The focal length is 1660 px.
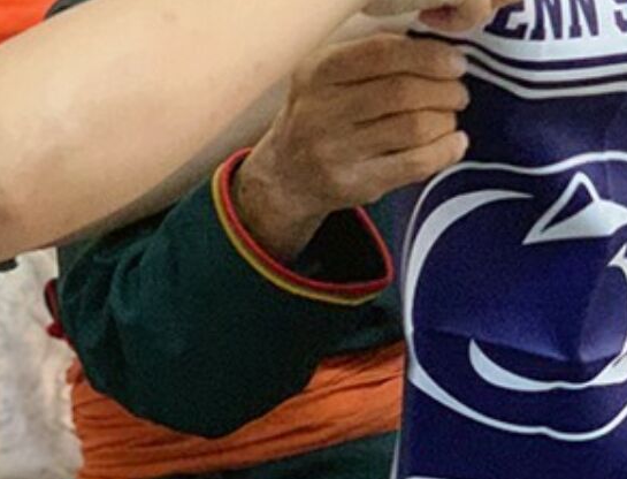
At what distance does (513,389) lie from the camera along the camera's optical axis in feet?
3.27

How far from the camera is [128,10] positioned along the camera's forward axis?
688 mm

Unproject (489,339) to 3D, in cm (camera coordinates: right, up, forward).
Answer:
(10, -6, 99)

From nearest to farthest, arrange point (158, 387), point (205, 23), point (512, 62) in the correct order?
1. point (205, 23)
2. point (512, 62)
3. point (158, 387)

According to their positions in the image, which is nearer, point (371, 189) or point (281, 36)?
point (281, 36)

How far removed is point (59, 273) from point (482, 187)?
42cm

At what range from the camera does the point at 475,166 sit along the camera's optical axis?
0.99m

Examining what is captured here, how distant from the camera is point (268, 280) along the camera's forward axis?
3.45 feet

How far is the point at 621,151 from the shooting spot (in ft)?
3.24

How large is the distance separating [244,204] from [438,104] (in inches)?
6.5

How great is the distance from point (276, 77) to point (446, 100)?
24 centimetres

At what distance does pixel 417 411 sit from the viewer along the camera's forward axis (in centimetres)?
100

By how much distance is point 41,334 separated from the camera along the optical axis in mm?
1755

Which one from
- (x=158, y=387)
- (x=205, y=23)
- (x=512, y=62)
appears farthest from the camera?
(x=158, y=387)

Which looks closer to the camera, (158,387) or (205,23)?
(205,23)

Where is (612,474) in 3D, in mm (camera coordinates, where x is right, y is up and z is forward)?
(176, -138, 999)

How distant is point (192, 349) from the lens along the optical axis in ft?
3.59

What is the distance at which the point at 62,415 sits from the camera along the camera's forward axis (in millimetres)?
1777

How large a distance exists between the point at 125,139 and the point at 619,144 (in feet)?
1.31

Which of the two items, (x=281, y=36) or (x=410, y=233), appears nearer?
(x=281, y=36)

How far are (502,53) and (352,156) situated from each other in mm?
107

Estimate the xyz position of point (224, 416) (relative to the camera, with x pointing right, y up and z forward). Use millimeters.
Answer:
(-60, -119, 1132)

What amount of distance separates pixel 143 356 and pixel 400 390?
0.26 metres
